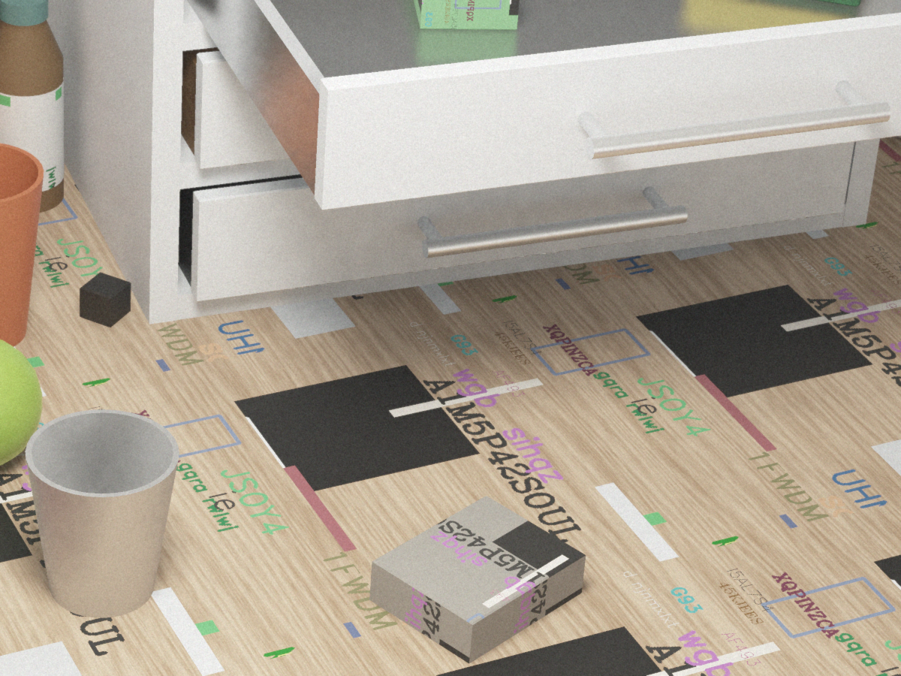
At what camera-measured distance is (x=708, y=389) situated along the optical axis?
67.33 inches

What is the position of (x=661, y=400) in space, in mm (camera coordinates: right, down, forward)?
(122, 36, 1697)

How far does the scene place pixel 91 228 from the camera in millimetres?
1816

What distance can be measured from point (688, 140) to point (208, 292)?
0.363 m

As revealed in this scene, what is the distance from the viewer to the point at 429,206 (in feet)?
5.714

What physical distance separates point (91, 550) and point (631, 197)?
48.0 centimetres

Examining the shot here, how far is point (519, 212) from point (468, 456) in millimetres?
196

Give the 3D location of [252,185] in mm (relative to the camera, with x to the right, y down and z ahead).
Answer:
(-115, -88, 1700)

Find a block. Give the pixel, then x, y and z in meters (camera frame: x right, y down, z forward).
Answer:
(105, 300), at (-0.202, -0.022, 1.712)

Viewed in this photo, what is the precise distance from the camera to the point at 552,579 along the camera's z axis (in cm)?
150.7

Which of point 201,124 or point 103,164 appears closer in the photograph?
point 201,124

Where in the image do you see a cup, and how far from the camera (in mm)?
(101, 529), 1452 mm

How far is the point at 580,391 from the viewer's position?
1699mm

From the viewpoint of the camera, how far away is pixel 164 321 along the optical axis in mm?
1731

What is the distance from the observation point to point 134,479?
151.1 centimetres

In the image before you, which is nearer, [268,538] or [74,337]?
[268,538]

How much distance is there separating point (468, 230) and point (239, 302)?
0.144 m

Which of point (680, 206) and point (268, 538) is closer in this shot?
point (268, 538)

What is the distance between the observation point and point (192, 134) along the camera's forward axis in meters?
1.683
